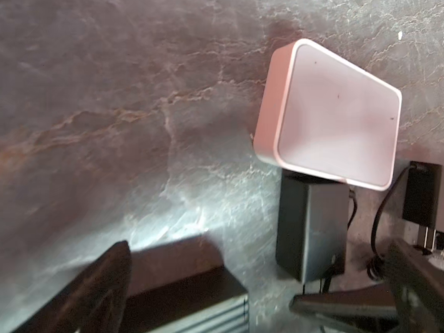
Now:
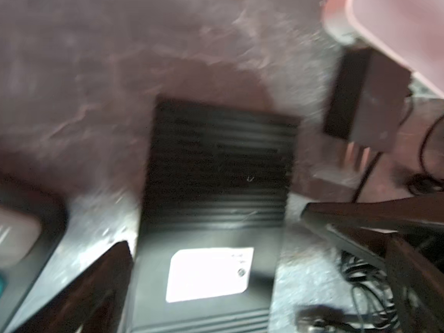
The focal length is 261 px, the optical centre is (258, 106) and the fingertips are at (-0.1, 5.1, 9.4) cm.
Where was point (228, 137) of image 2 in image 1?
out of view
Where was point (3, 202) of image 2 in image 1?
out of view
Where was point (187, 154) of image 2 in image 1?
out of view
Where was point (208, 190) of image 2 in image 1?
out of view
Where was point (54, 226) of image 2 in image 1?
out of view
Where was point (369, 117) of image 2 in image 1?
[316, 249]
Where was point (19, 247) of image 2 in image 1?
out of view
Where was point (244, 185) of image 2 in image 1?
out of view
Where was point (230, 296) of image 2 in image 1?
out of view
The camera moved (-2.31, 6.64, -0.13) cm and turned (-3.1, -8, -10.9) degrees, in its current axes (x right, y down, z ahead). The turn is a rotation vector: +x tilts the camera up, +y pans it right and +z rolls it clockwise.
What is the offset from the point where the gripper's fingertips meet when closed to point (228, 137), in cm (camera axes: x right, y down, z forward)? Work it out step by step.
In image 1: out of view, so can't triangulate
Estimated depth ≈ 11.4 cm
Right of the camera = (x - centre x) × depth / focal length = (228 - 258) × 11.4 / 261 = -1.3 cm
Down from the camera = (y - centre y) × depth / focal length = (137 - 106) × 11.4 / 261 = 1.4 cm
From the fingertips = (right, down, depth) - fingertips = (-1.3, 1.4, 11.4) - (-0.1, 5.1, 9.4) = (-1.2, -3.7, 2.0) cm
Would the fingertips close on that exact spot? no
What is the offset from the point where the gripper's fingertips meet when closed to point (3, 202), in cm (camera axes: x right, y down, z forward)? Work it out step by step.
In image 1: out of view, so can't triangulate
Estimated depth ≈ 9.4 cm
Right of the camera ≈ -9.2 cm
Down from the camera ≈ 3.3 cm
From the fingertips = (right, down, depth) - fingertips = (-9.2, 3.3, 9.4) - (-0.1, 5.1, 9.4) = (-9.1, -1.8, 0.0) cm
Would the fingertips close on that exact spot? no
